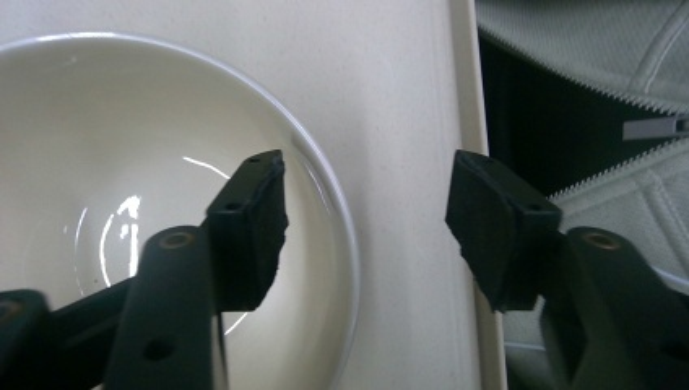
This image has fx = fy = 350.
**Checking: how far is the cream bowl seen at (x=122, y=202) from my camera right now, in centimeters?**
14.6 centimeters

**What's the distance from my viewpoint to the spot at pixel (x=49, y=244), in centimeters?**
14.1 centimeters

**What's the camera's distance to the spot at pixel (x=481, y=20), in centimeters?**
16.9 centimeters

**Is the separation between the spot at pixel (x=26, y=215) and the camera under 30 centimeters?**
Yes

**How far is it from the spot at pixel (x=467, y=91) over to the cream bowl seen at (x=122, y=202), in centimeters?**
15.6 centimeters

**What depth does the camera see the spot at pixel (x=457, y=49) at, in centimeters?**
16.0 centimeters

